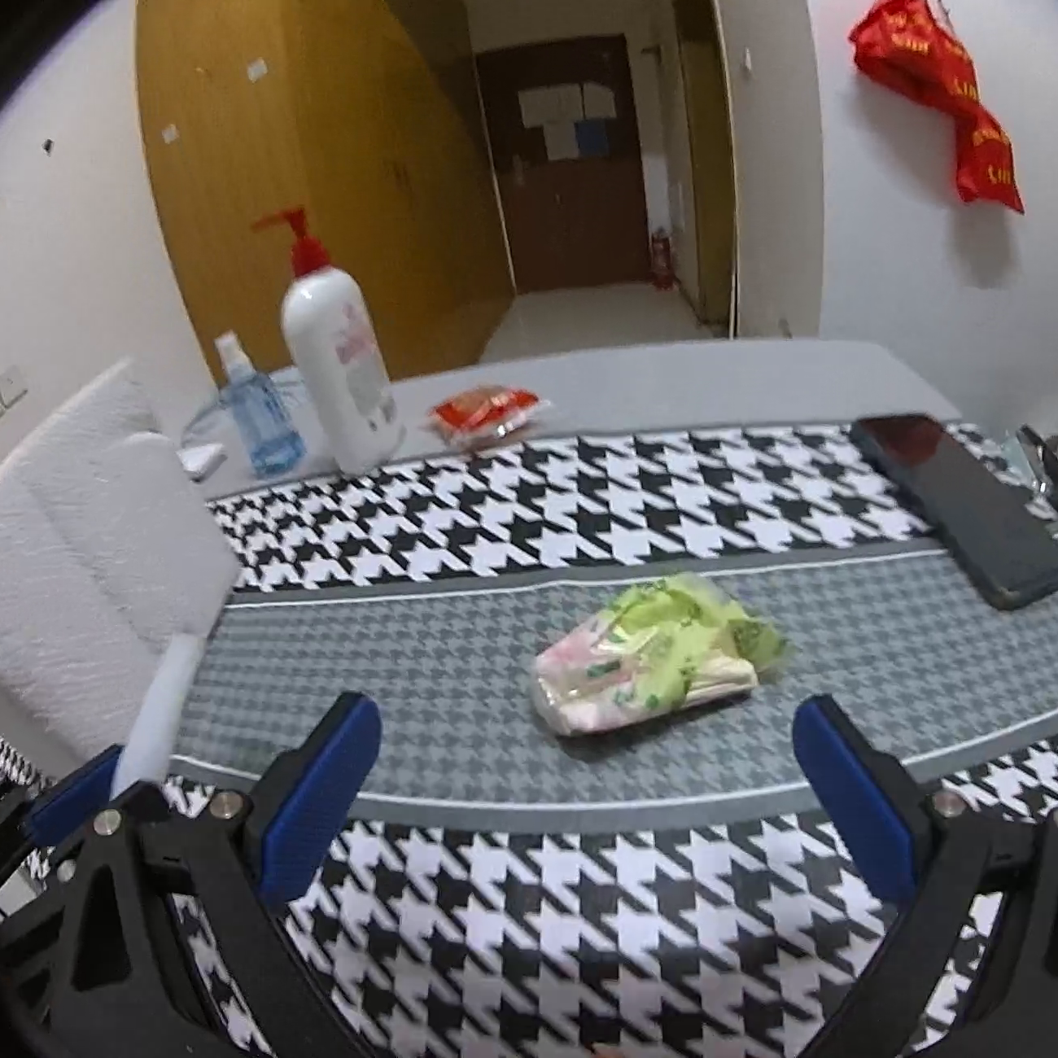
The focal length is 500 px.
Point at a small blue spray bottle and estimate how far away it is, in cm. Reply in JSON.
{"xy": [259, 414], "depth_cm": 33.0}
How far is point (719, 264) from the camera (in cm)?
225.0
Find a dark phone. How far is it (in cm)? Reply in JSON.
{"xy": [958, 505], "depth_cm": 21.9}
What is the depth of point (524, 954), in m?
0.118
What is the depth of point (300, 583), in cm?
25.7
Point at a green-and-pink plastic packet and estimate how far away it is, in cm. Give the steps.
Position in the image: (650, 655)
Endpoints: (536, 683), (764, 618)
Span in the image = sqrt((764 - 536)**2 + (683 - 618)**2) = 237 px
True span ~ 8.4 cm
Depth = focal length * true span / span in the image = 500 * 8.4 / 237 = 17.7 cm
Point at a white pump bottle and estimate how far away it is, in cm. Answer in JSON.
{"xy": [335, 382], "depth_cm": 28.3}
